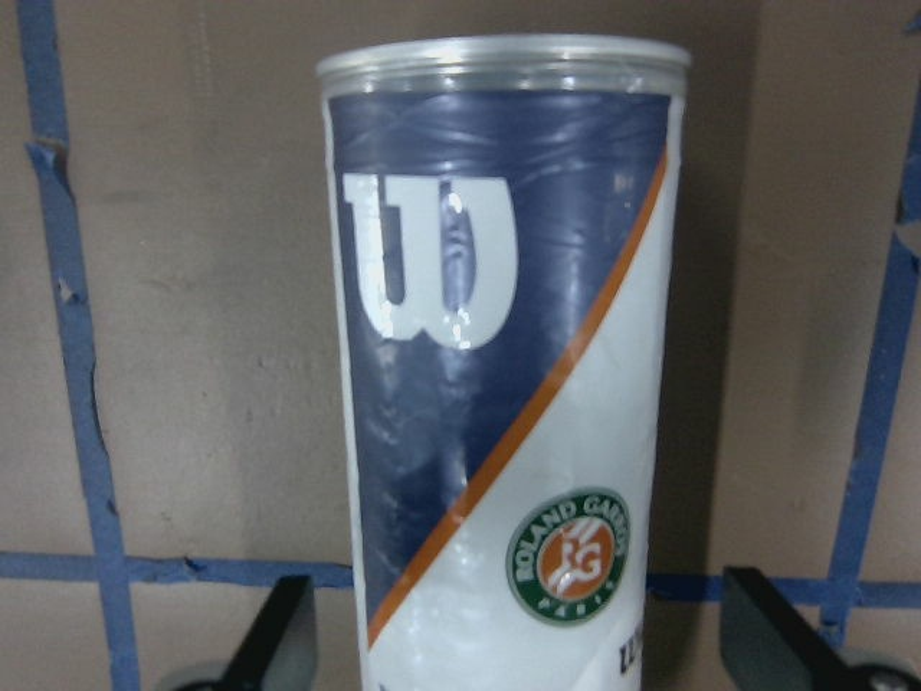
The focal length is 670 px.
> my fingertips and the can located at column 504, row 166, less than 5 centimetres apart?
nope
